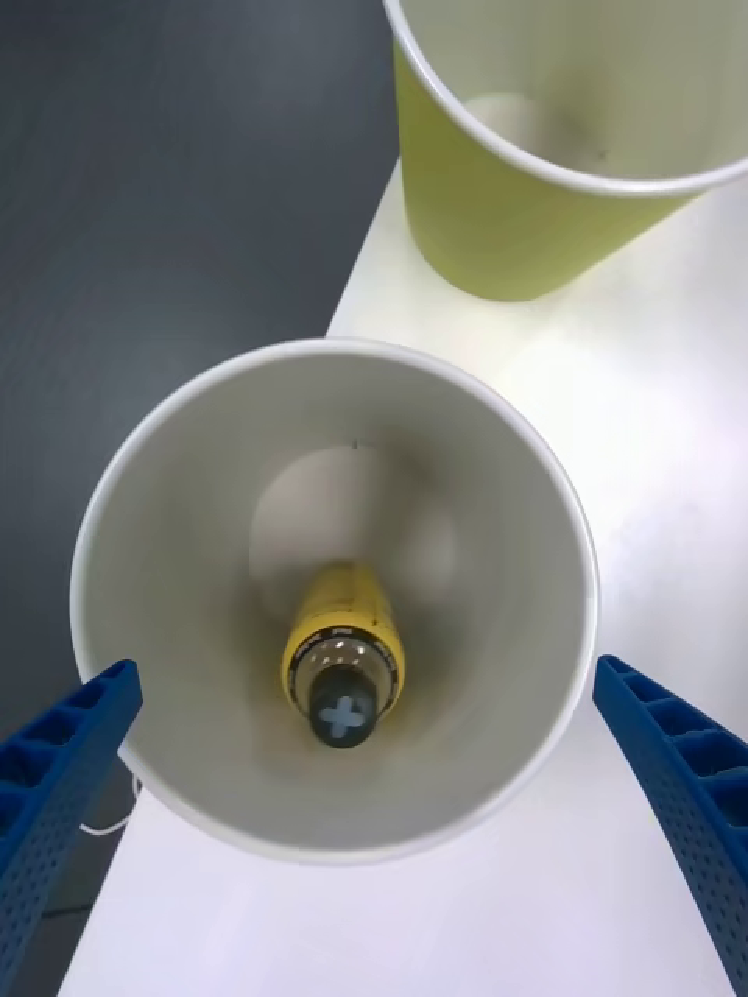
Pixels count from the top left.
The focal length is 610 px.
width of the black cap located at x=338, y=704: 0.028 meters.
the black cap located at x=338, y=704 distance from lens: 0.248 meters.
